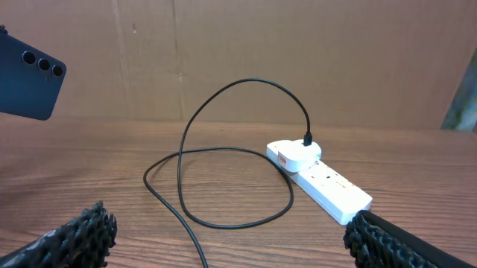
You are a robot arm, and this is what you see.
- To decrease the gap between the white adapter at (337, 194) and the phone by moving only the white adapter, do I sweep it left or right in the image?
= left
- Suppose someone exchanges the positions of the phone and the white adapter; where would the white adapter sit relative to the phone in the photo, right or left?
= left
